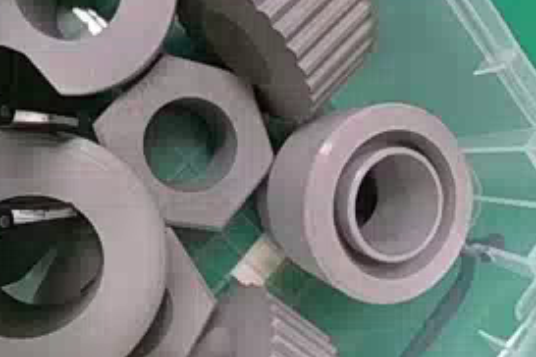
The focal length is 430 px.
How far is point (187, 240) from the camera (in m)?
0.28
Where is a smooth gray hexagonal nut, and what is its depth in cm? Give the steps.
Location: (201, 204)
Opposite edges: (141, 80), (249, 197)
Apparent size = √((249 − 141)² + (197 − 80)²) = 159 px
Actual size ≈ 8.3 cm
Distance = focal length × actual size / apparent size = 430 × 8.3 / 159 = 22.4 cm
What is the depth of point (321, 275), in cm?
20.6
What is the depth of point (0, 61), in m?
0.12
